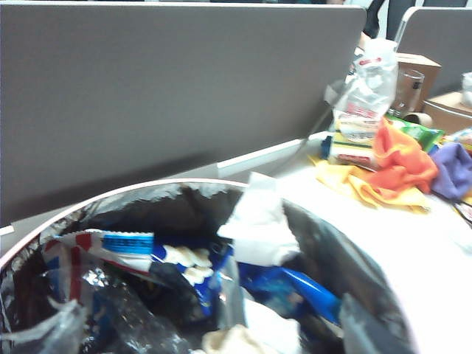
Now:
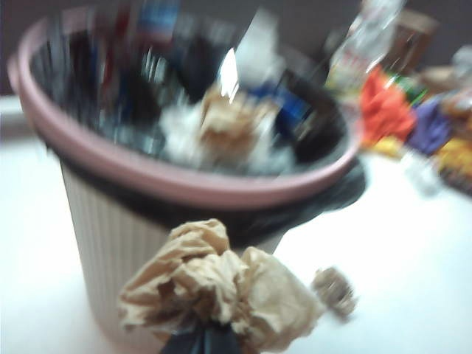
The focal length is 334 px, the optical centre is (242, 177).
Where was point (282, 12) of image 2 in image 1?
[275, 79]
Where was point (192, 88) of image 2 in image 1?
[187, 307]
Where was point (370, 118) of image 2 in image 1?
[388, 171]
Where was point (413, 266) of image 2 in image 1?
out of view
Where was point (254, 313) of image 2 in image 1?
out of view
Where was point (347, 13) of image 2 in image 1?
[343, 62]
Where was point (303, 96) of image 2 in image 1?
[332, 266]
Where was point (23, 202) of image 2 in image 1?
out of view
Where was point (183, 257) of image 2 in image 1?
out of view
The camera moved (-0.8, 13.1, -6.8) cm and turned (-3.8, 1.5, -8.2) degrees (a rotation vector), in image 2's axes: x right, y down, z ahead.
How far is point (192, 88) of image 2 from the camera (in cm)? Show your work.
In image 1: (187, 307)
Lens distortion: small
Corrected for the turn = (187, 307) rotated by (3.8, -1.5, 8.2) degrees = (163, 273)
Disparity in y = 273 - 88 = 185 px
Pixels from centre = 273 - 177 = 96 px
Depth = (focal length × move down - pixels from centre × move ahead) / disparity = (334 × 13.1 - 96 × (-6.8)) / 185 = (4375.4 - (-652.8)) / 185 = 5028.2 / 185 = 27.2 cm
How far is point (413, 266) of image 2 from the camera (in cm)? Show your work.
In image 1: out of view, so can't triangulate
Depth by eye ≈ 54.8 cm
